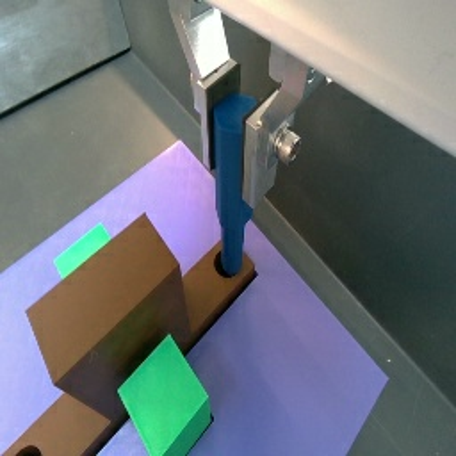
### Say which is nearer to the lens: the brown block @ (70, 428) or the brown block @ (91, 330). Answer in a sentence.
Comparing the brown block @ (70, 428) and the brown block @ (91, 330), the smaller distance from the camera belongs to the brown block @ (91, 330).

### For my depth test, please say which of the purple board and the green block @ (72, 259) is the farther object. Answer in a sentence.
Between the green block @ (72, 259) and the purple board, the one that lies farther from the camera is the purple board.

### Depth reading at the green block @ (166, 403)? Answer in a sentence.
The distance from the camera to the green block @ (166, 403) is 12.5 cm.

